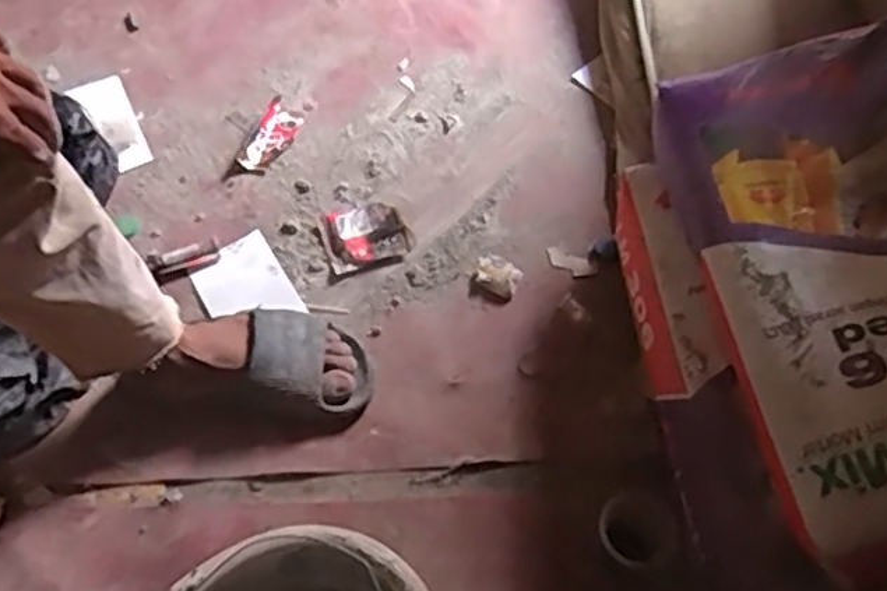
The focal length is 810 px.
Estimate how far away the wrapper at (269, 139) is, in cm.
110.2
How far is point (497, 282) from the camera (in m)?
0.98
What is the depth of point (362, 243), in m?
1.01
